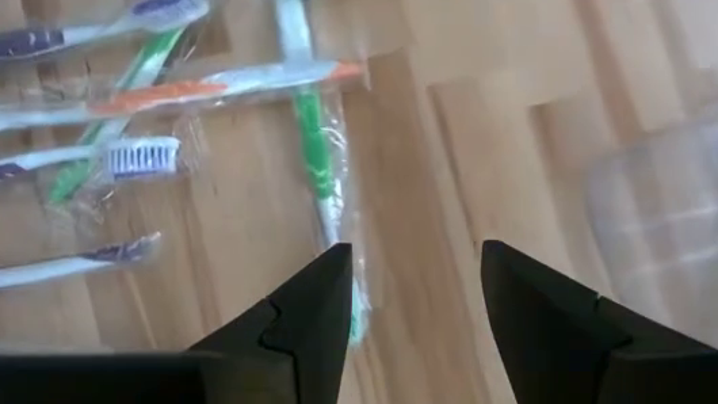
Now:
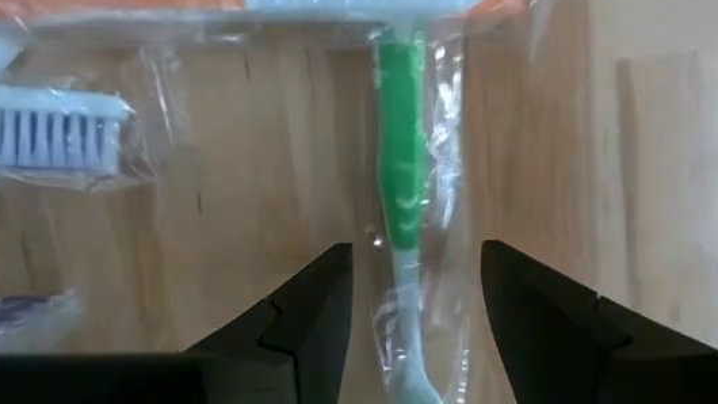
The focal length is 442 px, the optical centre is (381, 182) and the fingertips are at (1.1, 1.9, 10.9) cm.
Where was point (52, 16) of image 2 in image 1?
[142, 106]
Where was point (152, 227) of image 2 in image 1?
[191, 199]
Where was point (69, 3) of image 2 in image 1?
[150, 99]
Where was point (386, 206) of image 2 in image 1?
[310, 177]
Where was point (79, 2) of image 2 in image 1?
[154, 98]
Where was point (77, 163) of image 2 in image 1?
[157, 168]
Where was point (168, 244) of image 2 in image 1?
[201, 209]
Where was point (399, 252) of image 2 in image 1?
[321, 200]
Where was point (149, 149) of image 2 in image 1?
[189, 161]
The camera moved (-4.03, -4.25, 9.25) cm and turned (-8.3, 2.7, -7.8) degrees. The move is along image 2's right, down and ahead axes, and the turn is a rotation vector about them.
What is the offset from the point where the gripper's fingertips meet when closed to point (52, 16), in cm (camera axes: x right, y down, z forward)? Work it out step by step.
Match in image 1: (142, 106)
Lens distortion: small
Corrected for the turn = (142, 106) rotated by (8.3, -2.7, 7.8) degrees = (121, -1)
Shift in x = 121 - 52 = 69 px
Pixels from centre = 121 - 381 = -260 px
Depth = (focal length * move right - pixels from centre * move ahead) / shift = (442 * (-4.03) - (-260) * 9.25) / 69 = (-1781.26 - (-2405)) / 69 = 623.74 / 69 = 9.0 cm
Right of the camera = (x - centre x) * depth / focal length = (52 - 381) * 9.0 / 442 = -6.7 cm
Down from the camera = (y - centre y) * depth / focal length = (16 - 182) * 9.0 / 442 = -3.4 cm
Offset = (right, down, depth) - fingertips = (-6.7, -3.4, 9.0) - (1.1, 1.9, 10.9) = (-7.8, -5.3, -1.9) cm
Would the fingertips close on that exact spot? no
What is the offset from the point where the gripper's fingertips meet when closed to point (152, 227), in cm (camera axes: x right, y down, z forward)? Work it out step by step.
Match in image 1: (191, 199)
Lens distortion: small
Corrected for the turn = (191, 199) rotated by (8.3, -2.7, 7.8) degrees = (168, 106)
Shift in y = 106 - 227 = -121 px
Pixels from centre = 106 - 182 = -76 px
Depth = (focal length * move down - pixels from centre * move ahead) / shift = (442 * (-4.25) - (-76) * 9.25) / (-121) = (-1878.5 - (-703)) / (-121) = -1175.5 / (-121) = 9.7 cm
Right of the camera = (x - centre x) * depth / focal length = (152 - 381) * 9.7 / 442 = -5.0 cm
Down from the camera = (y - centre y) * depth / focal length = (227 - 182) * 9.7 / 442 = 1.0 cm
Offset = (right, down, depth) - fingertips = (-5.0, 1.0, 9.7) - (1.1, 1.9, 10.9) = (-6.1, -0.9, -1.2) cm
Would the fingertips close on that exact spot? no
